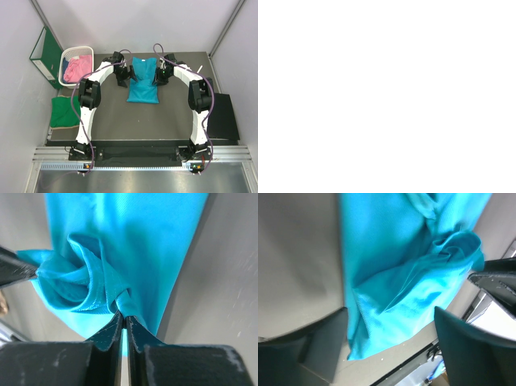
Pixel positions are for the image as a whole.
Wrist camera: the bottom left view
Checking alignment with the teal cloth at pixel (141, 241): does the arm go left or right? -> Right.
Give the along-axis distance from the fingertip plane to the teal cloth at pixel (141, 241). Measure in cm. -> 6.4 centimetres.
